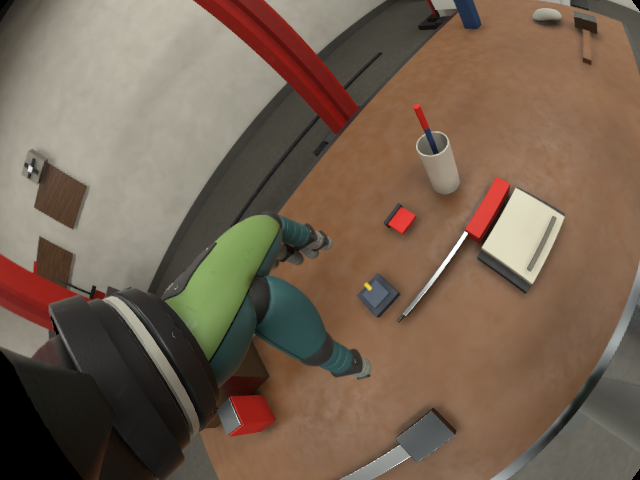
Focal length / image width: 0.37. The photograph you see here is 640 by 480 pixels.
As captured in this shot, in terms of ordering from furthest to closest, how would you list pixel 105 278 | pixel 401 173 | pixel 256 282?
pixel 105 278, pixel 401 173, pixel 256 282

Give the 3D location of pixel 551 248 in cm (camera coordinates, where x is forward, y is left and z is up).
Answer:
(29.0, -42.9, -1.6)

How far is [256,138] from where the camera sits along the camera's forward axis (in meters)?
3.727

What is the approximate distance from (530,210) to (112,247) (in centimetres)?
532.4

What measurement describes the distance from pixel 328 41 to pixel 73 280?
23.545 feet

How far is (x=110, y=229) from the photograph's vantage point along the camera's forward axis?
3.180m

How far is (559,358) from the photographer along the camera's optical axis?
213 mm

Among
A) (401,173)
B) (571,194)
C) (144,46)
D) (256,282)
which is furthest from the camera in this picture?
(144,46)

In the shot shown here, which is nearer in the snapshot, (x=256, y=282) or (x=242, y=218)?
(x=256, y=282)

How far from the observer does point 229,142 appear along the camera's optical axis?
377.7 cm

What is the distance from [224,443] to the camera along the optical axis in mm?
551

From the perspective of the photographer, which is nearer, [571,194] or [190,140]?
[571,194]

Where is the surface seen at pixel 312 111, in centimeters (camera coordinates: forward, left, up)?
(290.2, 10.2, 174.7)

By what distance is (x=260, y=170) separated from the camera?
10.014 feet

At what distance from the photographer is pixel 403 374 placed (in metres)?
0.384

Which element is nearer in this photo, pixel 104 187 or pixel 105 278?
pixel 104 187

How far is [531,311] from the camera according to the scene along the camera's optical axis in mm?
282

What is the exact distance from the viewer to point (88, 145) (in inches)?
91.12

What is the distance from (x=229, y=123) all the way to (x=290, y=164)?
1.960 m

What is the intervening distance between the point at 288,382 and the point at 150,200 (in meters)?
4.289

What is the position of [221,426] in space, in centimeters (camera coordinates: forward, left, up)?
(59.0, 34.0, -64.4)

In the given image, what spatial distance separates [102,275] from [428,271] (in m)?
5.579

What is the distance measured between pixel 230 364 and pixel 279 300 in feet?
0.111
